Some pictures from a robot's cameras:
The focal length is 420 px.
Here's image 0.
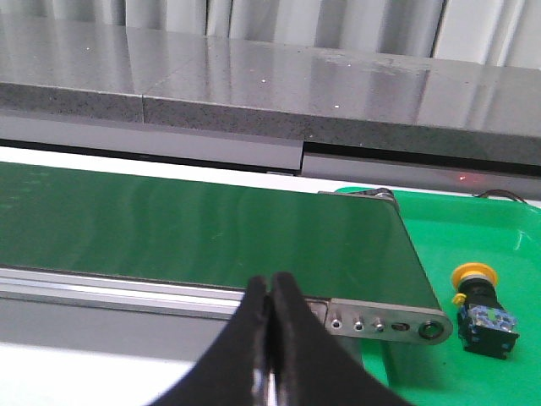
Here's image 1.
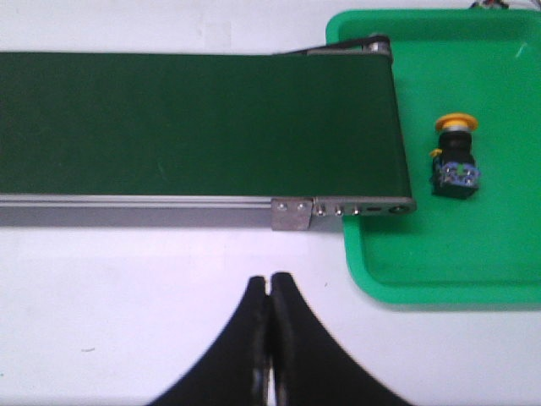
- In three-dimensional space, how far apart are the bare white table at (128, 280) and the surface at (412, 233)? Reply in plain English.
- Estimated: 25.4 centimetres.
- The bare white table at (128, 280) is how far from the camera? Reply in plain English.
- Close to 35.9 centimetres.
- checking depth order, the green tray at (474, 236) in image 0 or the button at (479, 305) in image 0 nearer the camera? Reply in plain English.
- The button is closer to the camera.
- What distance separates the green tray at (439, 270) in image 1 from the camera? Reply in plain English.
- Estimated at 36.0 centimetres.
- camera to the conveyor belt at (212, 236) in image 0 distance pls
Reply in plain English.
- 32.4 centimetres, roughly.
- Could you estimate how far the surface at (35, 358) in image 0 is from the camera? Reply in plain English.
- Approximately 29.1 centimetres.
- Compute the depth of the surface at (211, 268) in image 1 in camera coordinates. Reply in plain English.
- It's 36.3 centimetres away.
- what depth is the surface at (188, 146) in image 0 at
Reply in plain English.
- Its depth is about 58.3 centimetres.
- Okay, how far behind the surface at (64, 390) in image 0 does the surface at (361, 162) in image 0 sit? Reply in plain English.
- Looks like 30.7 centimetres.
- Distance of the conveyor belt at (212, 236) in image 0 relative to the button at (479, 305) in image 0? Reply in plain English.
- They're about 21.9 centimetres apart.
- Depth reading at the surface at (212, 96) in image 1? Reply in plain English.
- Maybe 36.0 centimetres.
